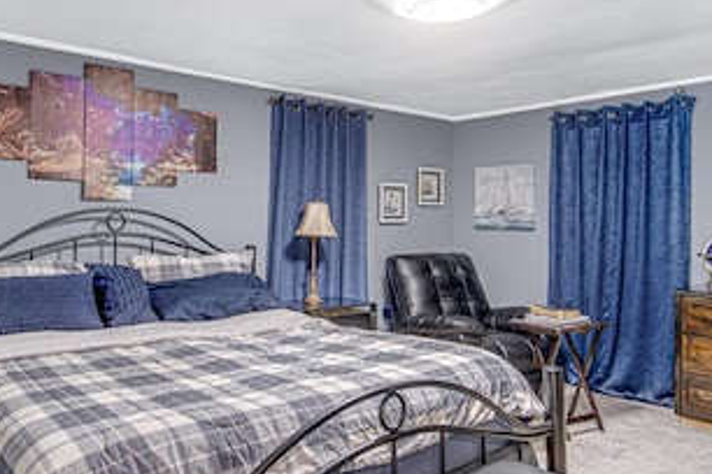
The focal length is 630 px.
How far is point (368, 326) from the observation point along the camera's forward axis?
4.65 meters

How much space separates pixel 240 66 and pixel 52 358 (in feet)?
7.83

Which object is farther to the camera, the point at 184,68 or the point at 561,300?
the point at 561,300

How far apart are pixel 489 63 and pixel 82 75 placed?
259 centimetres

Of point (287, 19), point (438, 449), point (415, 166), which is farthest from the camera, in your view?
point (415, 166)

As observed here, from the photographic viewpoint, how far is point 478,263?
20.3ft

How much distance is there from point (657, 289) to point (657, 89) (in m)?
1.49

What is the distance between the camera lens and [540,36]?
3.58m

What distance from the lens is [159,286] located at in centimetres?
352

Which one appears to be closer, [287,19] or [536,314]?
[287,19]

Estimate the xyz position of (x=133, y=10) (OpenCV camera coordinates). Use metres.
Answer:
(-1.11, -1.13, 2.97)

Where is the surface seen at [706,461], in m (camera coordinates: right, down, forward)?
(1.90, 1.23, 3.76)

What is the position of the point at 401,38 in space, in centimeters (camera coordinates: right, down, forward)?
(23, -113, 355)

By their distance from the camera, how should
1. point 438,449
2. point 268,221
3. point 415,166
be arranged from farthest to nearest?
point 415,166 > point 268,221 > point 438,449

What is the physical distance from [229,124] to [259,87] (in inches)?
16.5

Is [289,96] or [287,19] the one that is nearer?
[287,19]

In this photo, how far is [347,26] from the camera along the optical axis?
3308 mm

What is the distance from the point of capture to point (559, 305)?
215 inches

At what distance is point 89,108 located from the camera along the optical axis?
3703 millimetres

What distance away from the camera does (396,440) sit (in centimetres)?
204

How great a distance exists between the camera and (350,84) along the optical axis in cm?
470

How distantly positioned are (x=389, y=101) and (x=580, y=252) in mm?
1992

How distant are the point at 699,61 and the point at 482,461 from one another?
310 cm
